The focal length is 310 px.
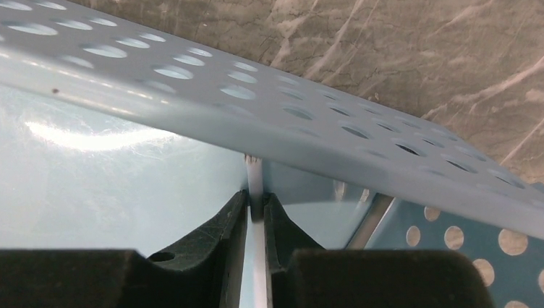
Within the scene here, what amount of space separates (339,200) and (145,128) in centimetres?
9.4

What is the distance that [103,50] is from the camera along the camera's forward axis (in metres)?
0.062

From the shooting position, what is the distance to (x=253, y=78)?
8.8 cm

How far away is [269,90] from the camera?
0.080 metres

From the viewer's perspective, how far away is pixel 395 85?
0.417ft

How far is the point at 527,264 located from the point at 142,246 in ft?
0.526

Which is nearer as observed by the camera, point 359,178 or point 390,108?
point 359,178

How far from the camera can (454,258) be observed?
1.35 inches

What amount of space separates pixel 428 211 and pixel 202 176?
0.098 metres

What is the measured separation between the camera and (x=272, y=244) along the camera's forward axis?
0.272 ft

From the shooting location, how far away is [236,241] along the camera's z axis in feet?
0.303

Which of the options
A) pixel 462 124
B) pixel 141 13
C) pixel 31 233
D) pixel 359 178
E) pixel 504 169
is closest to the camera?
pixel 359 178

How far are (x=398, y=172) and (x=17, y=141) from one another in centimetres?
15.4

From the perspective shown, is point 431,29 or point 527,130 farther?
point 527,130

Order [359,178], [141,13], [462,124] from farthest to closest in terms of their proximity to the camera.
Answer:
[462,124]
[141,13]
[359,178]

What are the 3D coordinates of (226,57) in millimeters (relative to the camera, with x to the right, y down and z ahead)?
(-15, -32, 105)

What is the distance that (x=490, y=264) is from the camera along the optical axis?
99mm

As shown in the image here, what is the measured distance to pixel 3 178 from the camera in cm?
14.2

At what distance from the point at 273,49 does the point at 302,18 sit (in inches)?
0.59

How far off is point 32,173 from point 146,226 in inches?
2.23

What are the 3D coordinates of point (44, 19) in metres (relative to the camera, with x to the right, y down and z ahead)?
(-0.052, -0.031, 0.071)

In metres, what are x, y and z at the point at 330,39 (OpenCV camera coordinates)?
(0.022, -0.043, 0.118)

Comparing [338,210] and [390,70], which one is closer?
[390,70]
